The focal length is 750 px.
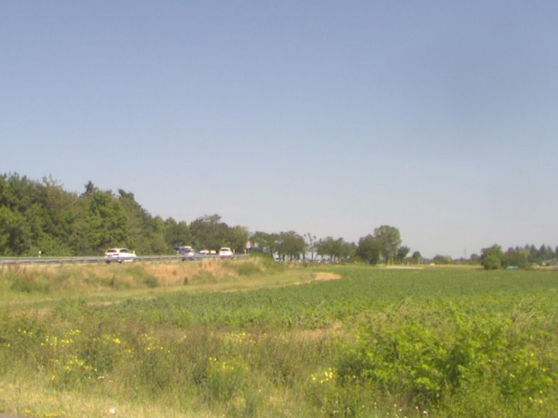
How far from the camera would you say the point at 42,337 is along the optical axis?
1272cm

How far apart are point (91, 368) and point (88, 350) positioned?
3.08 feet

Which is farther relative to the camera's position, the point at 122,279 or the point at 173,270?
the point at 173,270

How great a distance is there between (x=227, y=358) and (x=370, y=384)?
2111mm

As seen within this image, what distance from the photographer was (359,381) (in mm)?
9604

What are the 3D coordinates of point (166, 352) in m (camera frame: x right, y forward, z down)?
(-1.58, 10.25, 1.92)

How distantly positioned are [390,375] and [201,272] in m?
68.6

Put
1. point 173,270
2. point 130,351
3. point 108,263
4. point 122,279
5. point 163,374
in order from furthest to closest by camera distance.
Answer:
point 173,270
point 108,263
point 122,279
point 130,351
point 163,374

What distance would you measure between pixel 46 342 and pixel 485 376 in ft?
24.0

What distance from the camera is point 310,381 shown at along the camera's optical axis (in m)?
9.57

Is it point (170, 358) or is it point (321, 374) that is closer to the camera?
point (321, 374)

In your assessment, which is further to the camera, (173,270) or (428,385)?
(173,270)

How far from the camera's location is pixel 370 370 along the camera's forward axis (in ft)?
32.0

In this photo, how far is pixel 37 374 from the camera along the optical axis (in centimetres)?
1044

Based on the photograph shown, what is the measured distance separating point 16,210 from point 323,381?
2739 inches

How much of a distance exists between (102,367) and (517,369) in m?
5.41

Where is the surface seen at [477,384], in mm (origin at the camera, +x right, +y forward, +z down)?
(2022, 8259, 1771)

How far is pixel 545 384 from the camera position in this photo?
351 inches

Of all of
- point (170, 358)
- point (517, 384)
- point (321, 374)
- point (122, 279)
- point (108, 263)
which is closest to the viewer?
point (517, 384)

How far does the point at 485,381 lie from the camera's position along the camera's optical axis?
8.76m

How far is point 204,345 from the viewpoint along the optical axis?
1126cm

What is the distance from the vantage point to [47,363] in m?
10.9

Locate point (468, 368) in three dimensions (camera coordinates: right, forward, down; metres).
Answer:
(2.00, 8.57, 1.68)
